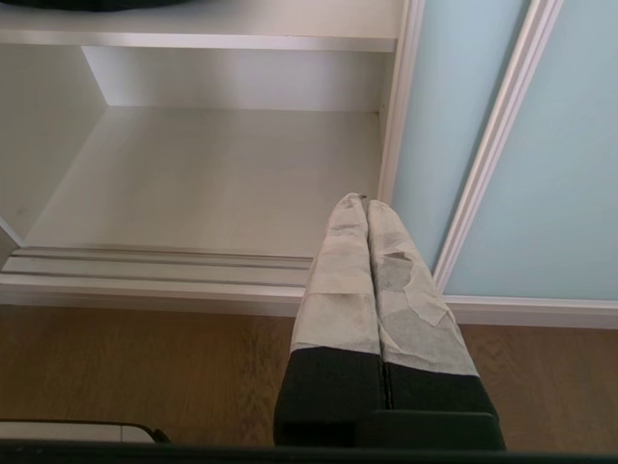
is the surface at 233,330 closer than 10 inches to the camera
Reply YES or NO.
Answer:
NO
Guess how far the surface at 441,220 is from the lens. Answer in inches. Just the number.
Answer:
24.1
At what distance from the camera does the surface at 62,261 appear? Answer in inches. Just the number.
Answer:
33.3
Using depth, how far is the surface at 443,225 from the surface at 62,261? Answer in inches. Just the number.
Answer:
29.2
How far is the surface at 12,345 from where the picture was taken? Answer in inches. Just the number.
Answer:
31.9
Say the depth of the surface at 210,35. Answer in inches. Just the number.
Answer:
19.2
